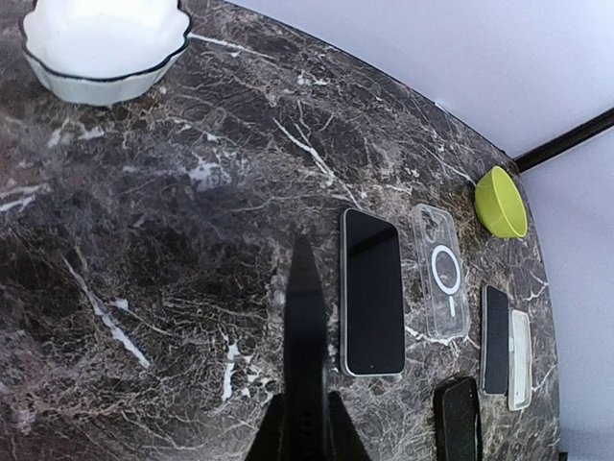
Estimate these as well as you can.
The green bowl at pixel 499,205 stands two inches high.
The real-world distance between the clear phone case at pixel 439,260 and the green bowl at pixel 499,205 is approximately five inches.
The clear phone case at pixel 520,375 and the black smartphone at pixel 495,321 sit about five inches from each other.
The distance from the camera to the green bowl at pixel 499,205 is fifteen inches.
